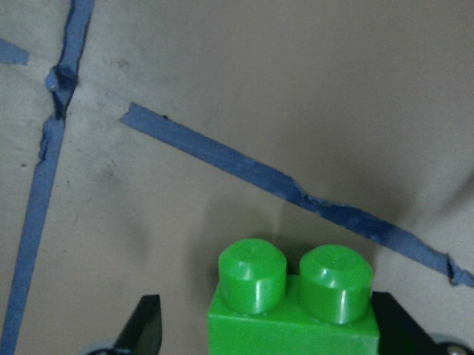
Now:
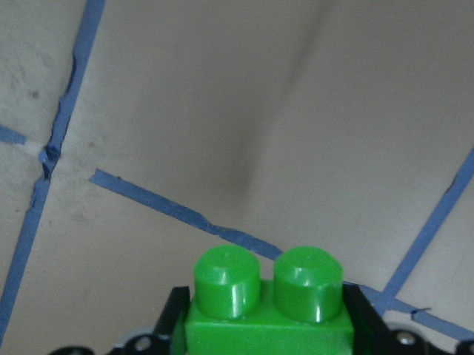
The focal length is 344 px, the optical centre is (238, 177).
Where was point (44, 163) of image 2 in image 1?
[54, 93]
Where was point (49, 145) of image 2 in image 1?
[60, 64]
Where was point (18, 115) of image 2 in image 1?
[14, 16]
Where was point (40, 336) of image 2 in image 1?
[63, 333]
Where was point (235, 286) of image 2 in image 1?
moved
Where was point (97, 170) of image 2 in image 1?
[132, 104]
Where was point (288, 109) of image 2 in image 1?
out of view
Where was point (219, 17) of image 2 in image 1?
out of view
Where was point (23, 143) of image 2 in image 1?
[24, 63]
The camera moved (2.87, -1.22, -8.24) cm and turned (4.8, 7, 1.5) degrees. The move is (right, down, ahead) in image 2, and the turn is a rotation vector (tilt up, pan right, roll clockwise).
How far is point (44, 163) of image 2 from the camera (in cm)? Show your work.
Same point in image 1: (54, 93)
Lens distortion: small
With the camera's turn undone = (54, 93) rotated by (-4.8, -7, -1.5) degrees = (-2, 123)
Shift in x = -2 - 44 = -46 px
Pixels from centre = -2 - 238 = -240 px
Depth = (focal length · move right - pixels from centre · move ahead) / shift = (344 · 2.87 - (-240) · (-8.24)) / (-46) = (987.28 - 1977.6) / (-46) = -990.32 / (-46) = 21.5 cm
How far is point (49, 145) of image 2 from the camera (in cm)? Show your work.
Same point in image 1: (60, 64)
Lens distortion: small
With the camera's turn undone = (60, 64) rotated by (-4.8, -7, -1.5) degrees = (5, 93)
Shift in y = 93 - 145 = -52 px
Pixels from centre = 93 - 177 = -84 px
Depth = (focal length · move down - pixels from centre · move ahead) / shift = (344 · (-1.22) - (-84) · (-8.24)) / (-52) = (-419.68 - 692.16) / (-52) = -1111.84 / (-52) = 21.4 cm
